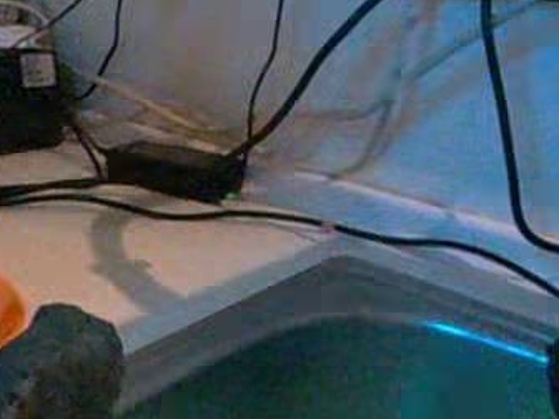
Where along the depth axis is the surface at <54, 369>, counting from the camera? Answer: 7.6cm
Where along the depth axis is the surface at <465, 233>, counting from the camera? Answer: 49.9cm
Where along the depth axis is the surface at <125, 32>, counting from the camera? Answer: 69.0cm
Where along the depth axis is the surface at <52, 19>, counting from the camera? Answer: 77.4cm
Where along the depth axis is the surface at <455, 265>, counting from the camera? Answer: 49.6cm
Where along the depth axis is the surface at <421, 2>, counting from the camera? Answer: 46.9cm
